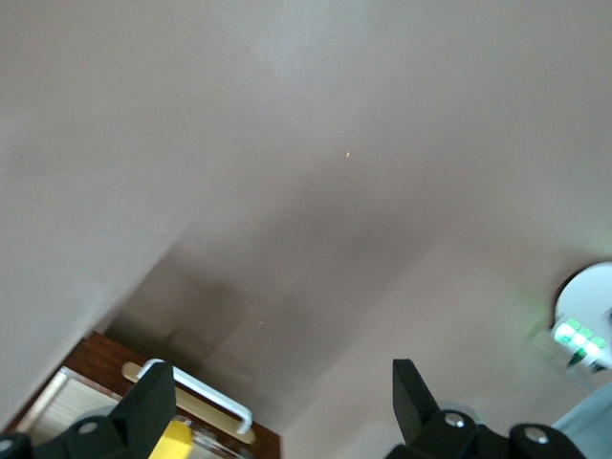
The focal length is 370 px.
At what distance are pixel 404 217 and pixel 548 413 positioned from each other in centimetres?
54.3

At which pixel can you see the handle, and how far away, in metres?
(199, 389), 0.483 metres

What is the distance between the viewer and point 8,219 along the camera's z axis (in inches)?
21.01

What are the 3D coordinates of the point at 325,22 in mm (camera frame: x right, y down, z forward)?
(22, -275, 485)

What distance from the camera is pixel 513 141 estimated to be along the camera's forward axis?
0.556 m

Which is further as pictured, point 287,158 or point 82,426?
point 287,158

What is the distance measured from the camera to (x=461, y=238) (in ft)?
1.976

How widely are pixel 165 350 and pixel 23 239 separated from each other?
276mm

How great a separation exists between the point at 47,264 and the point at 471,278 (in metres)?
0.682

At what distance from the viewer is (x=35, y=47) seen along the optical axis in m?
0.466

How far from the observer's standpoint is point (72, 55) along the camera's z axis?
1.550 feet

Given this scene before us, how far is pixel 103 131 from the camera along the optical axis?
0.506 meters

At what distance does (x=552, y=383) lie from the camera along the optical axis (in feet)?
2.364

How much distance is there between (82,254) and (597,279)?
0.839 m

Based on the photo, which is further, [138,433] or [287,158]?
[287,158]

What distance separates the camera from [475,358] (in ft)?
2.249

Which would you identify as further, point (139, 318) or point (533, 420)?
point (533, 420)

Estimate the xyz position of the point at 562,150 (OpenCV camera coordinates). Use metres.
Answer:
(0.393, -0.124, 0.567)
